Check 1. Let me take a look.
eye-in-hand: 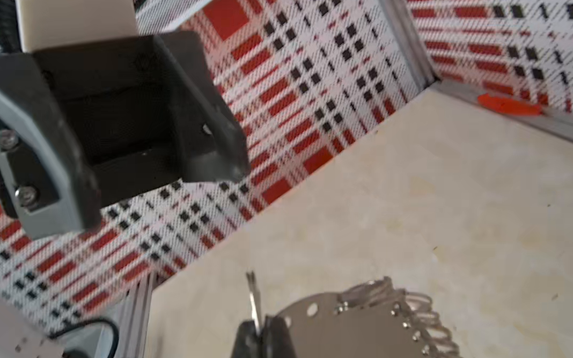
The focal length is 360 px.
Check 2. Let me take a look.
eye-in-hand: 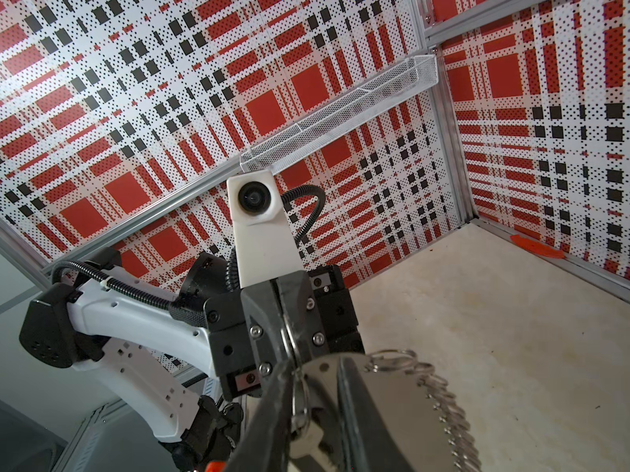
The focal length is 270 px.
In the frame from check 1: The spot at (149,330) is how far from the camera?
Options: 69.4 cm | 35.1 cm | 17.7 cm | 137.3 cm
69.4 cm
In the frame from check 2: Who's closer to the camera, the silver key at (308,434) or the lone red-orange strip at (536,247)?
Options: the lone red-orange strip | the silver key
the silver key
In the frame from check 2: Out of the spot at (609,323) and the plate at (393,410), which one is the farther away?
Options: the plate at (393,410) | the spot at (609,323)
the spot at (609,323)
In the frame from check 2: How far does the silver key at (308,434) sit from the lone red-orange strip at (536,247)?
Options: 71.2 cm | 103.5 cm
71.2 cm
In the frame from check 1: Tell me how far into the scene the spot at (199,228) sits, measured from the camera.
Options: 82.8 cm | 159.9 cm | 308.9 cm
82.8 cm
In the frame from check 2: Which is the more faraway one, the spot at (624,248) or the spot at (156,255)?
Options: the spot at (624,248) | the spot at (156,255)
the spot at (156,255)
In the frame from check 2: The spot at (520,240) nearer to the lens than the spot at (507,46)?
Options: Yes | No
No
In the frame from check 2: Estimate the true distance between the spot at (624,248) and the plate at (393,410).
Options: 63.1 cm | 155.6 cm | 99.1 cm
63.1 cm
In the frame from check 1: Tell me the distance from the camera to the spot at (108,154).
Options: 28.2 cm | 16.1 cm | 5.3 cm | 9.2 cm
16.1 cm
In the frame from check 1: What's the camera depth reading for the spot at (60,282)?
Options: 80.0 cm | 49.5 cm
80.0 cm
